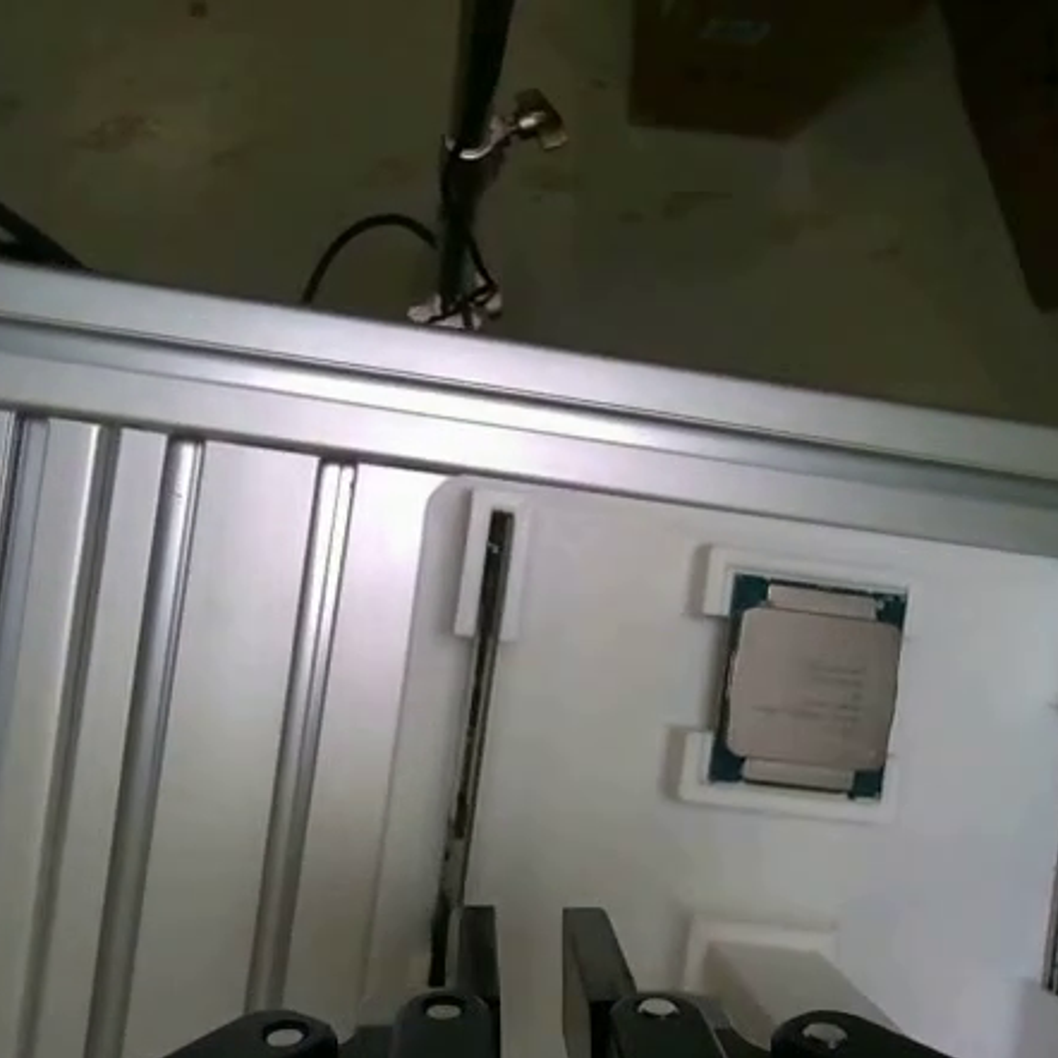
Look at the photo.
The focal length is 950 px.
Q: Before the grasp: does the square silver processor chip fit within a 59mm grip aperture?
A: yes
Q: Compute the depth of the square silver processor chip in camera coordinates. Answer in millimeters.
A: 231
